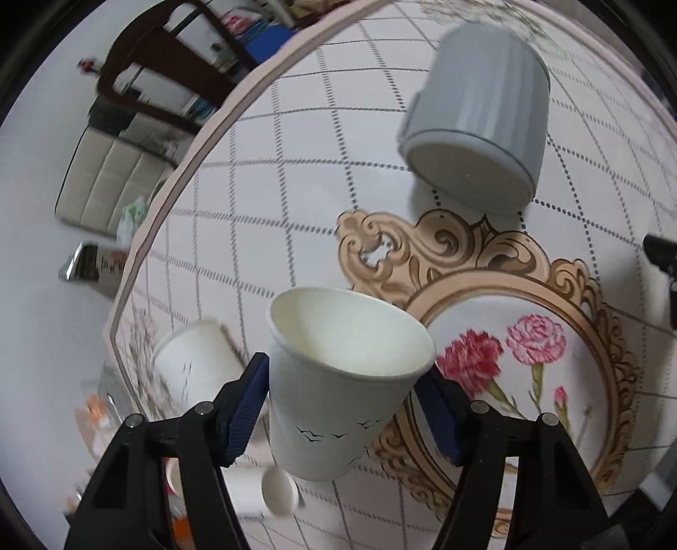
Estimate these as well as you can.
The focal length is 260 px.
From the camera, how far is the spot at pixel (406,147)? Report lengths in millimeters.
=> 121
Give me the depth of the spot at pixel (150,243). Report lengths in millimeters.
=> 316
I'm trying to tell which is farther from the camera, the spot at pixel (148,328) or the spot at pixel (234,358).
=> spot at pixel (148,328)
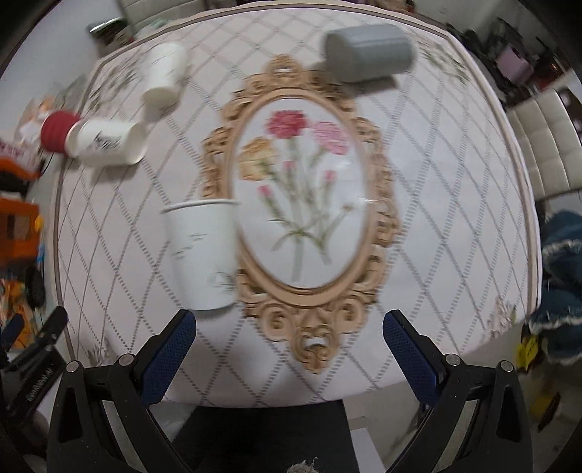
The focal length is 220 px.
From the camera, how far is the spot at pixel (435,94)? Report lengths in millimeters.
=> 239
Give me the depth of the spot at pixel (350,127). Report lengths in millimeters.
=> 234
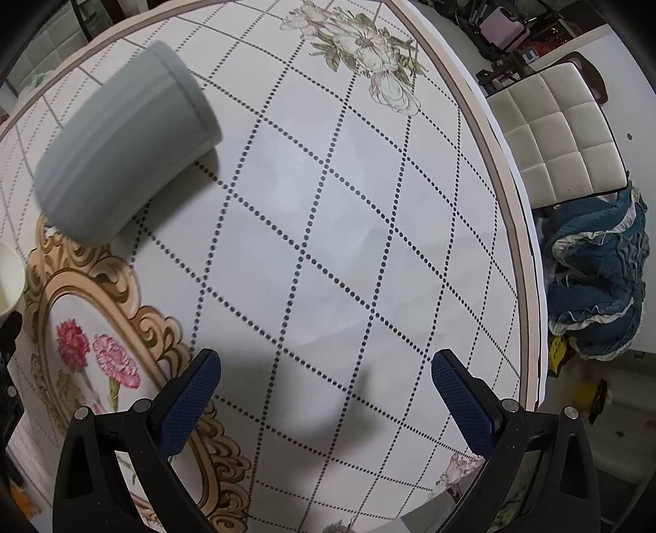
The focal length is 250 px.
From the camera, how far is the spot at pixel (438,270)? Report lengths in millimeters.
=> 189
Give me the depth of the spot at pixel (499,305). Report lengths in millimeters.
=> 210
